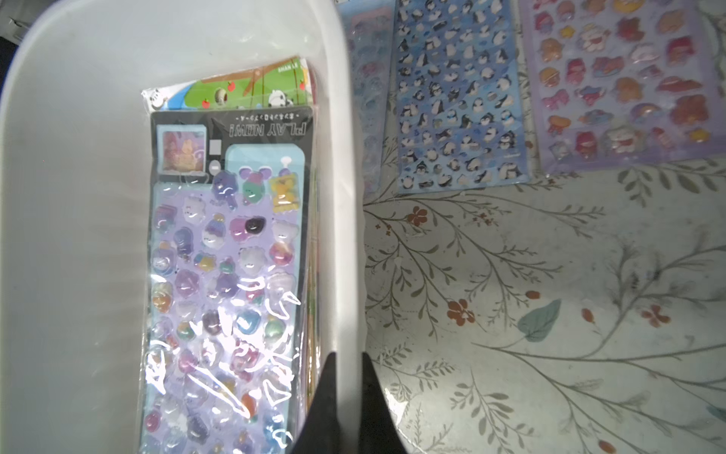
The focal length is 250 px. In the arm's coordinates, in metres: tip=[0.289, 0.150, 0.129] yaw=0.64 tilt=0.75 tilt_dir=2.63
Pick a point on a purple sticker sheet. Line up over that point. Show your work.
Purple sticker sheet: pixel (626, 100)
Spot straight below the gripper: (352, 368)
Gap right in the picture ≈ 0.157 m
Gap up in the picture ≈ 0.146 m
Picture right, in the arm's axes = (cos(yaw), sin(yaw)) = (cos(0.64), sin(0.64)) = (0.802, 0.597)
Picture up, in the arm's axes = (-sin(yaw), cos(yaw)) = (-0.597, 0.802)
Move = gap right * picture right + gap up * picture up = 0.157 * (0.802, 0.597) + 0.146 * (-0.597, 0.802) = (0.039, 0.211) m
New position = tip + move = (0.289, 0.150) + (0.039, 0.211) = (0.328, 0.361) m
Length of the move = sqrt(0.039^2 + 0.211^2) = 0.215 m
Lined up before moving (within 0.02 m)? 0.215 >= 0.02, so no
